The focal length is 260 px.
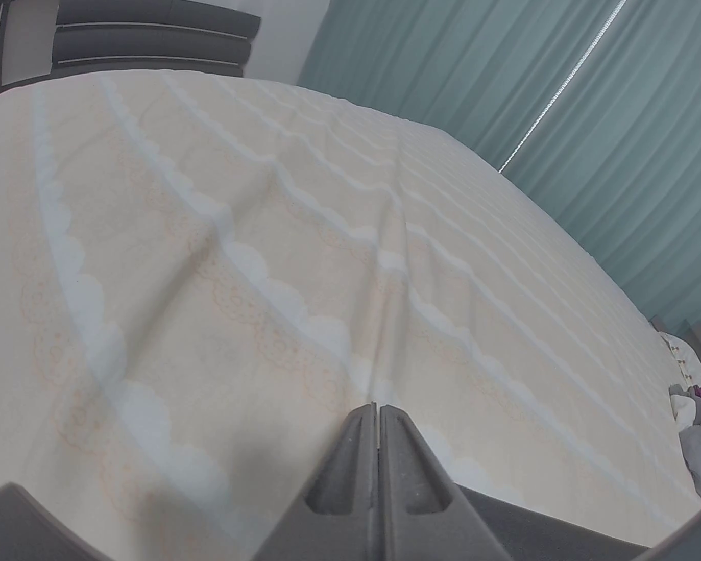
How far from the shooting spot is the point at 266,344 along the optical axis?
4.35 inches

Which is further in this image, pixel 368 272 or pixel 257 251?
pixel 368 272

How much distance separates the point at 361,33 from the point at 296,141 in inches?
69.72

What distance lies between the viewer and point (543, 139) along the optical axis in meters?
1.023

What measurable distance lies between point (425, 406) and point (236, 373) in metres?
0.088

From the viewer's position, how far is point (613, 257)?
3.288 ft

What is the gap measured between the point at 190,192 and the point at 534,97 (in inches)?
61.54

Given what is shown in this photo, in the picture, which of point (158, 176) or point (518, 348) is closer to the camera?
point (158, 176)

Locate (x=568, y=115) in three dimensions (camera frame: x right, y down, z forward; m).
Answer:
(1.057, -0.825, 0.902)

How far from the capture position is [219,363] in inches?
3.82

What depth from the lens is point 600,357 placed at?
0.243 metres

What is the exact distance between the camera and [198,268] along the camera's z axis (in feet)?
0.390

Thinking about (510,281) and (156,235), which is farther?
(510,281)

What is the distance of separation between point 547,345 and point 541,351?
20 mm

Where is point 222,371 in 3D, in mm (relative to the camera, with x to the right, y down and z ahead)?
(-50, 35, 95)

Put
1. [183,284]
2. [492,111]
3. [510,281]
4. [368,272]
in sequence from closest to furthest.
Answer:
[183,284] → [368,272] → [510,281] → [492,111]

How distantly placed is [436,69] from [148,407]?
5.688ft

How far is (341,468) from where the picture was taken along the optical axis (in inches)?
2.44

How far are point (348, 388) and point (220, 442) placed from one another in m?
0.056

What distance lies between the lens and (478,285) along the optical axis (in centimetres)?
21.8

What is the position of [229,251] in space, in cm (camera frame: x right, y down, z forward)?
(-6.4, -1.5, 13.3)

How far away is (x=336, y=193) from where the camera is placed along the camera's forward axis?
0.218 meters

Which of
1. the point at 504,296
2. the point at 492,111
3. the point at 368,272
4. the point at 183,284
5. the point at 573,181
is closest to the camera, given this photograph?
the point at 183,284
